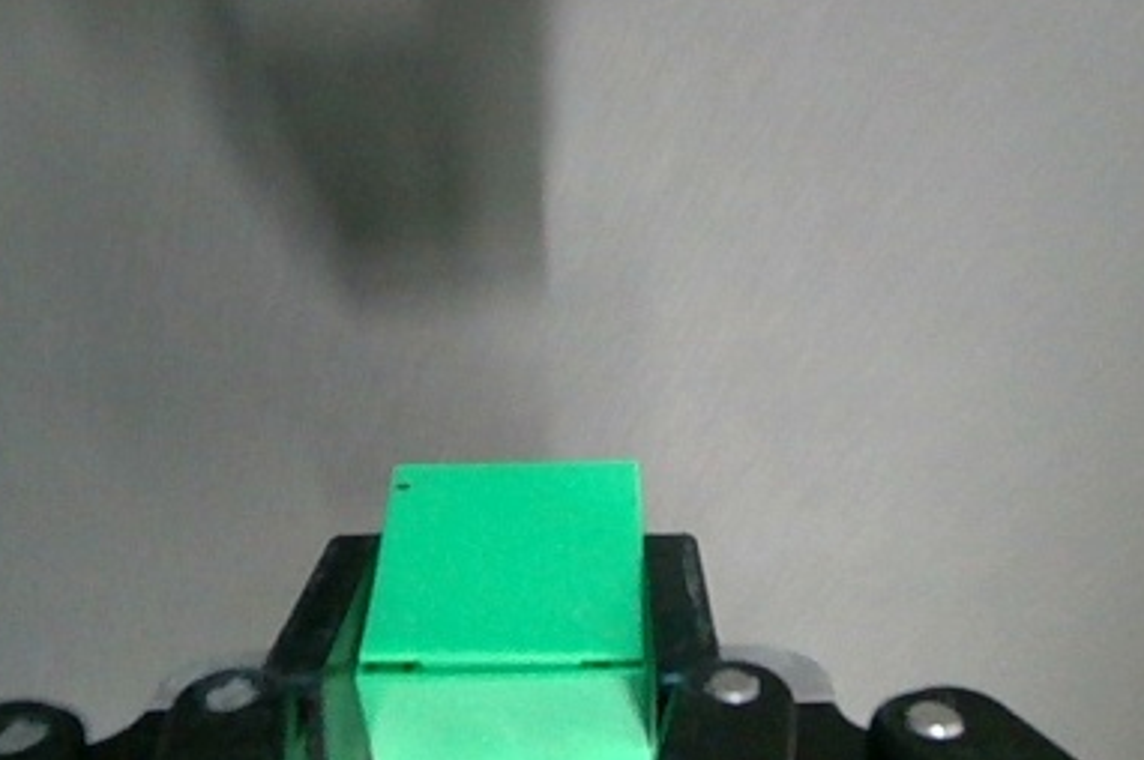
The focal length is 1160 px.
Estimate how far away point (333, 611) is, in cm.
13.9
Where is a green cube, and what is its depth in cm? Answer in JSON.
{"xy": [507, 635], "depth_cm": 13.5}
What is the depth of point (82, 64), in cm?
17.8
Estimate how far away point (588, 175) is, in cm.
19.6
